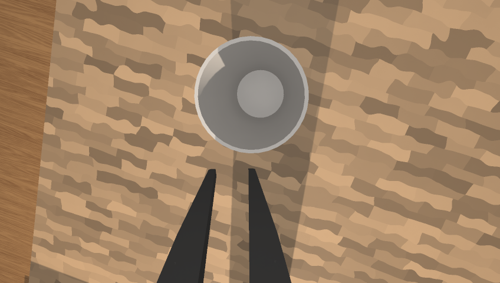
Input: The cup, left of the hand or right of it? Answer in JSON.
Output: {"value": "right"}
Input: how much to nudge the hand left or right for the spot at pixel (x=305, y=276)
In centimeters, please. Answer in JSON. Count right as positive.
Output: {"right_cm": 9.2}
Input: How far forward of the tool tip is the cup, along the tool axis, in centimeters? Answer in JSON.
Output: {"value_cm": 16.5}
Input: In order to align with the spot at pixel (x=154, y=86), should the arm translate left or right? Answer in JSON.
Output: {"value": "left"}
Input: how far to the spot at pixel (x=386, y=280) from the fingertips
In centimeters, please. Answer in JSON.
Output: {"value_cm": 32.8}
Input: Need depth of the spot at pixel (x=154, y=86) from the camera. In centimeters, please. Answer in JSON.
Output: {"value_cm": 31.0}
